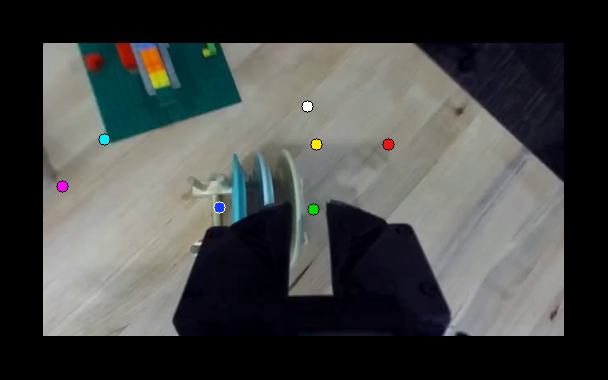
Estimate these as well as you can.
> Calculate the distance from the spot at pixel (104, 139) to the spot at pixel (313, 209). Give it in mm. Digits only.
259
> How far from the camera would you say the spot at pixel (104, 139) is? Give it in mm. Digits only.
350
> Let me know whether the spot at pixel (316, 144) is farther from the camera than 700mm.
No.
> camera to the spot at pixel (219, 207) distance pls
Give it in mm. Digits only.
348
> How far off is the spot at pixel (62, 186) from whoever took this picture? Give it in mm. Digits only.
337
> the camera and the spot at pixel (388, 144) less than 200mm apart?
No.
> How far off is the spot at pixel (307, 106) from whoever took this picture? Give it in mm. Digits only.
384
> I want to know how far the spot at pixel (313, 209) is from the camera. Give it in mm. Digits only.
364
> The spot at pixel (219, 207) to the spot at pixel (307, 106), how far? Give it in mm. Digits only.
168
